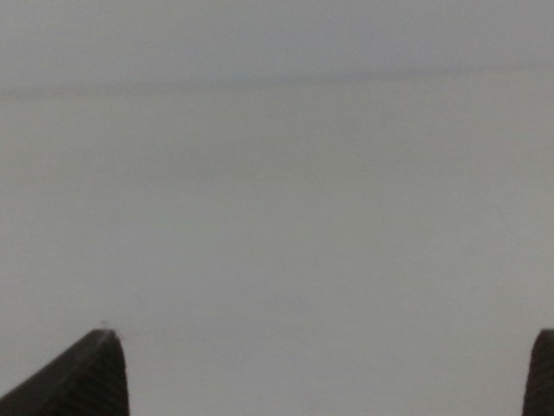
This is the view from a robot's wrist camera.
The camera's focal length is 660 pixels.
**Question:** So is the counter at <333, 191> further from the camera than 0.3 m, would you say? Write 1 for yes and 0 for no.
**Answer:** 1

**Question:** Compare the spot at pixel <236, 207> with the spot at pixel <38, 57>: which one is closer to the camera? Answer in a sentence.
**Answer:** I'd say the spot at pixel <236, 207>.

**Question:** depth of the spot at pixel <396, 252>
(Unit: metres) Tell me briefly.
**Answer:** Roughly 0.400 m.

**Question:** How far does the spot at pixel <301, 250> lie from the point of view of this shot? (Unit: metres) Tell me briefly.
**Answer:** Maybe 0.412 m.

**Question:** Relative to the camera, is the spot at pixel <486, 352> nearer than the spot at pixel <468, 274>? Write 1 for yes and 0 for no.
**Answer:** 1

**Question:** Need depth of the spot at pixel <205, 357> from the camera. (Unit: metres) Tell me briefly.
**Answer:** Roughly 0.343 m from the viewpoint.

**Question:** Now find how far the spot at pixel <468, 274> is from the counter at <333, 191>. (Unit: metres) Tell me briefly.
**Answer:** Best guess: 0.124 m.

